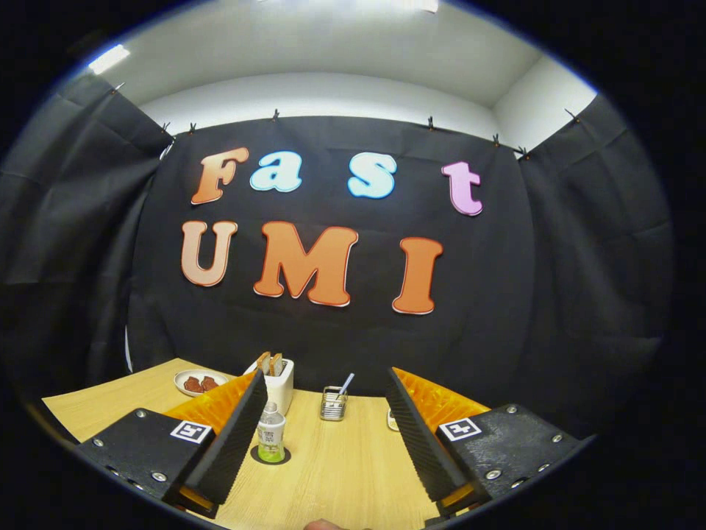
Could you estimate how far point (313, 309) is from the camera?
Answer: 80.2 cm
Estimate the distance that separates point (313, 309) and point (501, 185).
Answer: 101.8 cm
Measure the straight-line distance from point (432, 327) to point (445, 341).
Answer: 8.2 cm
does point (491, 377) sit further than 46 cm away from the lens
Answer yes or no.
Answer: yes
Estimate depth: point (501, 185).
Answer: 89.3 cm
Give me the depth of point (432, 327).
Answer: 78.9 cm
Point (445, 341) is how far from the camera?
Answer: 78.2 cm
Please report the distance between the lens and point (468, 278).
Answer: 81.3 cm
